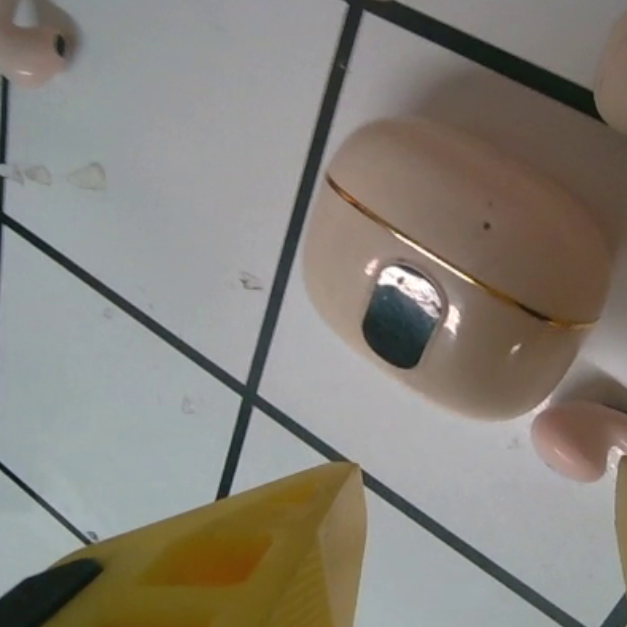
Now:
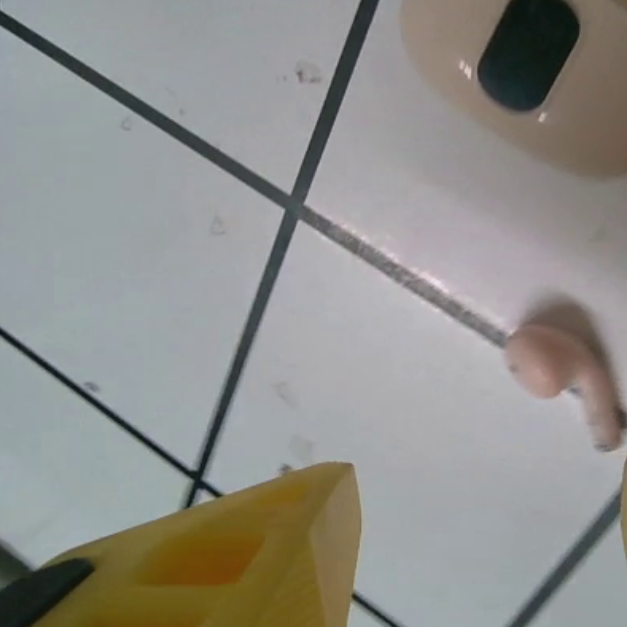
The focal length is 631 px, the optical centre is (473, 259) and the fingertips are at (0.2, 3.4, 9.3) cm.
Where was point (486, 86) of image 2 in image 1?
[370, 343]
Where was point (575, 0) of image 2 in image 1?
[434, 277]
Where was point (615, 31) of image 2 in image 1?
[470, 307]
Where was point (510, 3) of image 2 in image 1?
[380, 276]
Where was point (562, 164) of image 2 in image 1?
[450, 407]
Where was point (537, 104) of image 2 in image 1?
[414, 363]
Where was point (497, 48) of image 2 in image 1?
[375, 312]
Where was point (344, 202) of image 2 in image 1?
[291, 395]
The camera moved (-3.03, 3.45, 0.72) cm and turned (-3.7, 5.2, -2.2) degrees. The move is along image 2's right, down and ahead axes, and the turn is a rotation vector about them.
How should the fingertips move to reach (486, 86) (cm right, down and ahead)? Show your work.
Match in image 1: (370, 343)
Lens distortion: small
Corrected for the turn = (370, 343) rotated by (3.7, -5.2, 2.2) degrees = (309, 298)
Shift in y = 298 − 86 = 212 px
Pixels from centre = 298 − 259 = 39 px
Depth = (focal length × move down − pixels from centre × move ahead) / shift = (631 × 3.45 − 39 × 0.72) / 212 = (2176.95 − 28.08) / 212 = 2148.87 / 212 = 10.1 cm
Right of the camera = (x − centre x) × depth / focal length = (486 − 473) × 10.1 / 631 = 0.2 cm
Down from the camera = (y − centre y) × depth / focal length = (86 − 259) × 10.1 / 631 = -2.8 cm
From the fingertips = (right, down, depth) − fingertips = (0.2, -2.8, 10.1) − (0.2, 3.4, 9.3) = (0.0, -6.2, 0.8) cm
Between the fingers? no
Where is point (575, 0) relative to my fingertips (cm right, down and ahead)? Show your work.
Match in image 1: (434, 277)
Lens distortion: small
Corrected for the turn = (434, 277) rotated by (3.7, -5.2, 2.2) degrees = (376, 234)
Shift in y = 234 − 0 = 234 px
Pixels from centre = 234 − 259 = -25 px
Depth = (focal length × move down − pixels from centre × move ahead) / shift = (631 × 3.45 − (-25) × 0.72) / 234 = (2176.95 − (-18)) / 234 = 2194.95 / 234 = 9.4 cm
Right of the camera = (x − centre x) × depth / focal length = (575 − 473) × 9.4 / 631 = 1.5 cm
Down from the camera = (y − centre y) × depth / focal length = (0 − 259) × 9.4 / 631 = -3.9 cm
From the fingertips = (right, down, depth) − fingertips = (1.5, -3.9, 9.4) − (0.2, 3.4, 9.3) = (1.3, -7.3, 0.1) cm
Between the fingers? no
